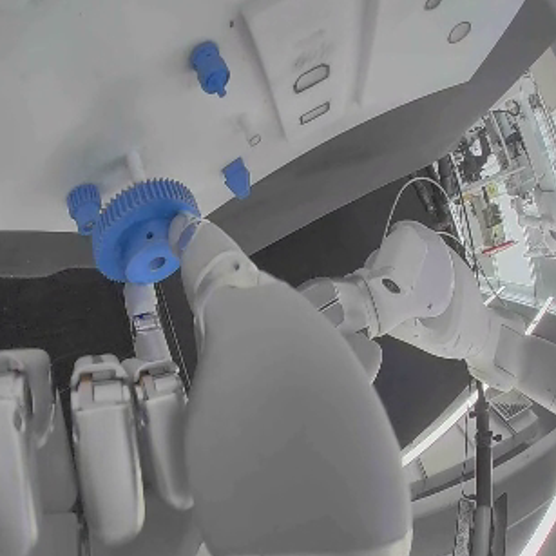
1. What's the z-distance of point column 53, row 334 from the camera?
Roughly 45.7cm.
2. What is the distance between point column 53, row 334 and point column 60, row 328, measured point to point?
Looks like 2.7cm.
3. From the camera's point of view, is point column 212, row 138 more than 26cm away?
No.
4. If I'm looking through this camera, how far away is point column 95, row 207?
Its depth is about 12.3cm.
